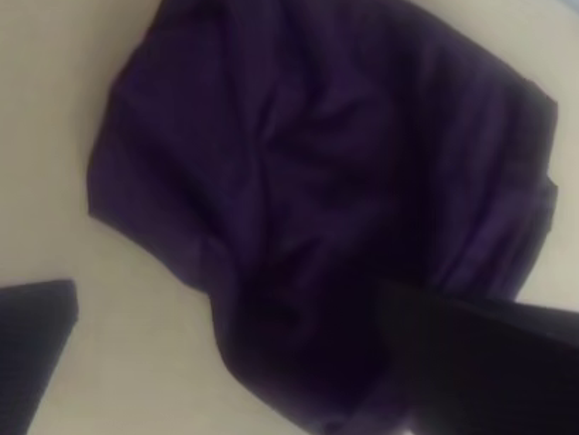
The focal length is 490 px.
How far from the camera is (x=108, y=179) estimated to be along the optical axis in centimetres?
24.8

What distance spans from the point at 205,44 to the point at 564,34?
0.988ft

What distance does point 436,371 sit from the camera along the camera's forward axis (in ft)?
0.29

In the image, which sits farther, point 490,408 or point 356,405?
point 356,405

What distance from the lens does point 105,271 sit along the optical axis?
0.965 feet

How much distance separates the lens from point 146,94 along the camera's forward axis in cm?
24.2

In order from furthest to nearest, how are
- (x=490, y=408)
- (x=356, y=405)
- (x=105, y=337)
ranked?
(x=105, y=337) > (x=356, y=405) > (x=490, y=408)

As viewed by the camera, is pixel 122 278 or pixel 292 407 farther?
pixel 122 278

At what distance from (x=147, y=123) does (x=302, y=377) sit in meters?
0.15

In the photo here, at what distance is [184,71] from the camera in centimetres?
24.3

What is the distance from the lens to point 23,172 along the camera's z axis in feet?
1.03

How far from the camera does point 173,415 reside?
268mm

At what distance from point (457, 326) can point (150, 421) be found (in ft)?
0.79

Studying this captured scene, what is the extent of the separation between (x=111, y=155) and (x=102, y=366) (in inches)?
5.20

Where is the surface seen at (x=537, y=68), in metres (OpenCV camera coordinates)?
(0.196, -0.109, 0.331)

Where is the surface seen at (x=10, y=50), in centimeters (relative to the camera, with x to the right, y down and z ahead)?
(-23.7, -14.1, 34.9)

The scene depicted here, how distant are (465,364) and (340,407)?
138mm

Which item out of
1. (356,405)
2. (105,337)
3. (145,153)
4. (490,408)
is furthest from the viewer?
(105,337)

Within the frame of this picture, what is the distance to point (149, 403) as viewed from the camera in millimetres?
270

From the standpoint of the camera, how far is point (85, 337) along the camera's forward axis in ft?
0.93

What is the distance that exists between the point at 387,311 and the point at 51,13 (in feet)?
1.28

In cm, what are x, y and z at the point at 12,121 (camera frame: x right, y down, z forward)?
(-21.4, -7.2, 32.8)
